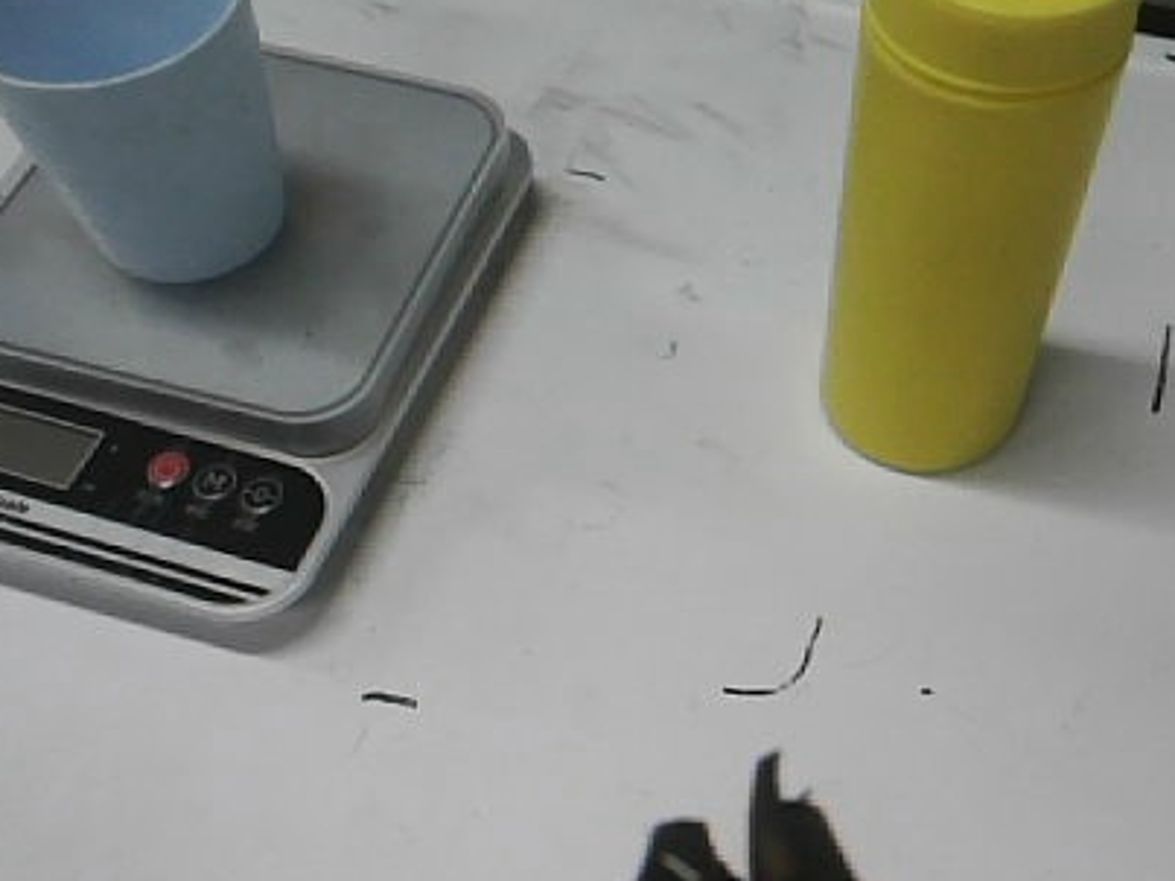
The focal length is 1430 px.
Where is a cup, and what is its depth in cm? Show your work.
Position in the image: (100, 18)
Opposite edges: (32, 156), (252, 19)
Size in the image = sqrt((252 - 32)**2 + (156 - 19)**2) = 259 px
True size ~ 6.9 cm
Depth = focal length * true size / size in the image = 1430 * 6.9 / 259 = 38.1 cm
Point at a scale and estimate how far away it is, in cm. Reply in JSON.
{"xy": [115, 441], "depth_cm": 41.5}
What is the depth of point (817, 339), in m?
0.474
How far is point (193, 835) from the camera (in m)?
0.374
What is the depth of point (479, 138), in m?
0.467
